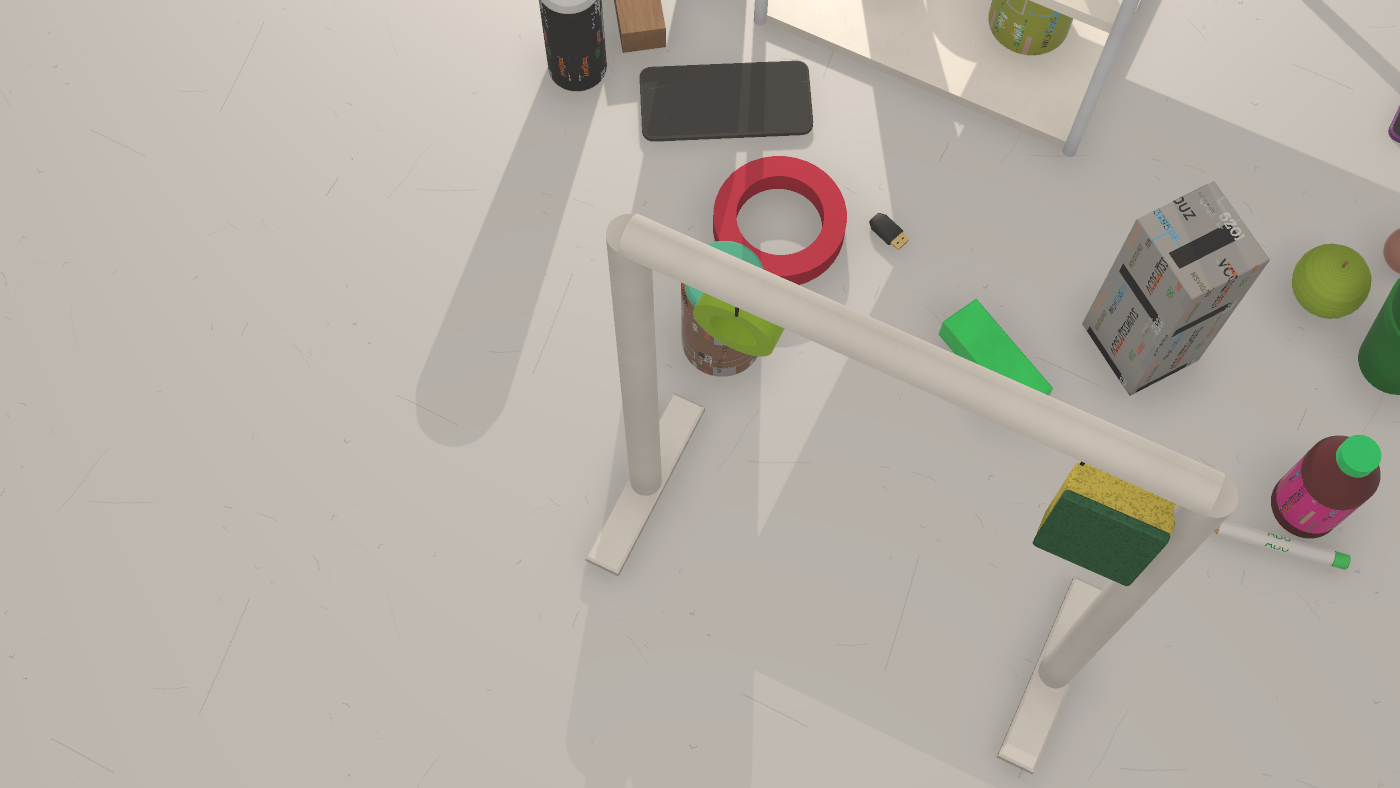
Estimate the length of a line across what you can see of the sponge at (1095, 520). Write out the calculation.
True size ≈ 6.7 cm
Endpoints: (1052, 501), (1160, 549)
Size in the image = √((1160 − 1052)² + (549 − 501)²) = 118 px
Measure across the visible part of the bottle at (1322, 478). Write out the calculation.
True size ≈ 5.5 cm
Endpoints: (1302, 457), (1354, 510)
Size in the image = √((1354 − 1302)² + (510 − 457)²) = 74 px
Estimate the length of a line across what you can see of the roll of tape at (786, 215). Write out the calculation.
True size ≈ 11.7 cm
Endpoints: (725, 180), (841, 247)
Size in the image = √((841 − 725)² + (247 − 180)²) = 134 px
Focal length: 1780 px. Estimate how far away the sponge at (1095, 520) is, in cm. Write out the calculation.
Distance = focal length × true size / size in the image = 1780 × 6.7 / 118 = 101.1 cm
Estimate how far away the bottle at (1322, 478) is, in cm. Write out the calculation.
Distance = focal length × true size / size in the image = 1780 × 5.5 / 74 = 132.3 cm
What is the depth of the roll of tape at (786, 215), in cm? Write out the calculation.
Distance = focal length × true size / size in the image = 1780 × 11.7 / 134 = 155.4 cm
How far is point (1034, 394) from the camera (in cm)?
98.5
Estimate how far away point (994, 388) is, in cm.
98.4
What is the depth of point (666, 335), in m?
1.52
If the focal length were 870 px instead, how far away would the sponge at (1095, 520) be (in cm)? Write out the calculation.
Distance = focal length × true size / size in the image = 870 × 6.7 / 118 = 49.4 cm
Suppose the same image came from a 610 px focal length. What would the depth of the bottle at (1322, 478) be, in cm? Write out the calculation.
Distance = focal length × true size / size in the image = 610 × 5.5 / 74 = 45.3 cm
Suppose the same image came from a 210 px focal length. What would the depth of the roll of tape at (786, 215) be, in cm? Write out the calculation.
Distance = focal length × true size / size in the image = 210 × 11.7 / 134 = 18.3 cm
